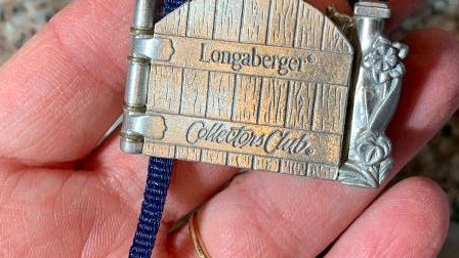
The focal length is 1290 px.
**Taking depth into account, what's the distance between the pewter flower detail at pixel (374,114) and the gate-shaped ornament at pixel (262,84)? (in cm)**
Roughly 1.9cm in a straight line.

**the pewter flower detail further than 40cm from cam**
no

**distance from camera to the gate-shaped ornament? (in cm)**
Estimated at 21.6cm.

